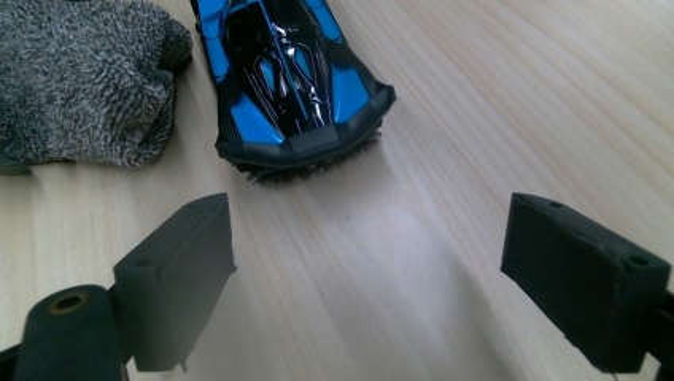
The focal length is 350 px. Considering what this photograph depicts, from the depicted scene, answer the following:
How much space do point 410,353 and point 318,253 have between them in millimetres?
49

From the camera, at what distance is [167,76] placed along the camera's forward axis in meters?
0.17

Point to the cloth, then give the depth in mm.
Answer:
(78, 78), 125 mm

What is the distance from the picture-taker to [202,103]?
17.9cm

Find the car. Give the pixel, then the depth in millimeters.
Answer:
[294,72], 140 millimeters

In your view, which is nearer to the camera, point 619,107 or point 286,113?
point 286,113

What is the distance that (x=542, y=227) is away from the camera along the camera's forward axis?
8.1 centimetres

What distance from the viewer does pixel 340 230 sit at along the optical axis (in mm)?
140

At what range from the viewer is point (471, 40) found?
0.593ft

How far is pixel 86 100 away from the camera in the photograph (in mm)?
127

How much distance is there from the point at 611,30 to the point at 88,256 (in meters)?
0.27

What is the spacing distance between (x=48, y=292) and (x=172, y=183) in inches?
2.54

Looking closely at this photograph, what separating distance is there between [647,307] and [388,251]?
0.08 metres

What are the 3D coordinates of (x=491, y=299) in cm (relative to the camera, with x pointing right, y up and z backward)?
(5.5, -3.9, -12.2)

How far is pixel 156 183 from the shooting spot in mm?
159

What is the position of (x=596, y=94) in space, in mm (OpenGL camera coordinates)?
(120, 44, -158)

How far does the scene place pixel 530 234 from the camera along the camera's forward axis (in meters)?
0.09

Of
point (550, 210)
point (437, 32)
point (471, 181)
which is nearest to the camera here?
point (550, 210)
